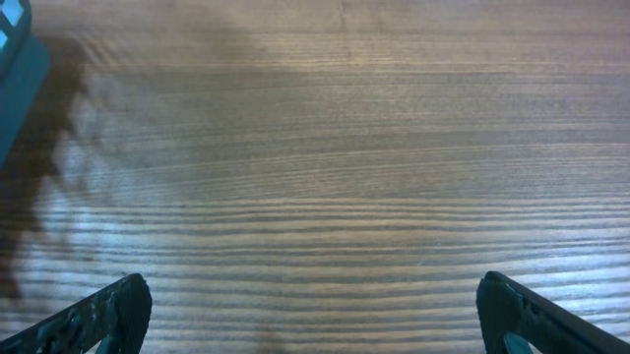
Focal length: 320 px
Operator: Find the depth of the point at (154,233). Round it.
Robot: Roughly 20 centimeters from the viewpoint.
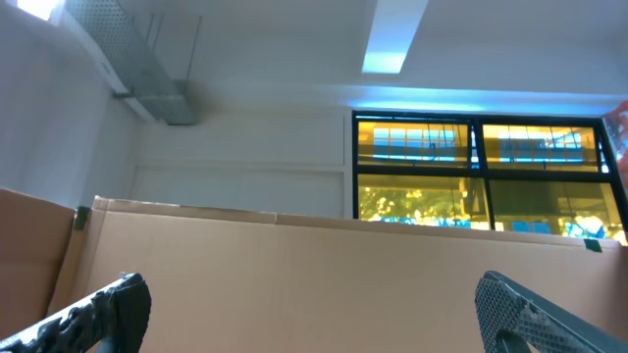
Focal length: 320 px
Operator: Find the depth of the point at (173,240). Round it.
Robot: Roughly 89 centimeters from the viewpoint.
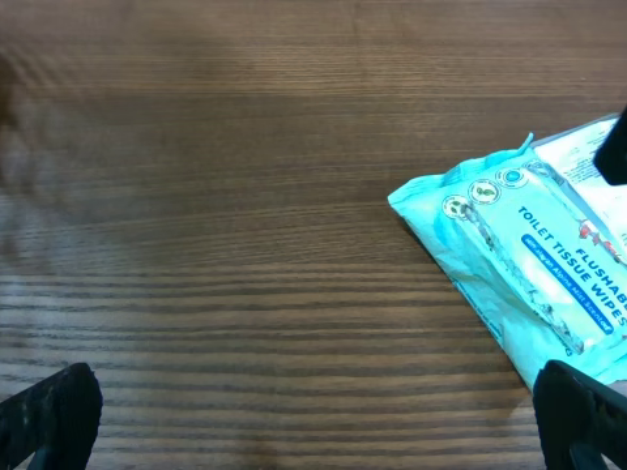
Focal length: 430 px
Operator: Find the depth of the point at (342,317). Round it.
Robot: Roughly 20 centimeters from the viewpoint.
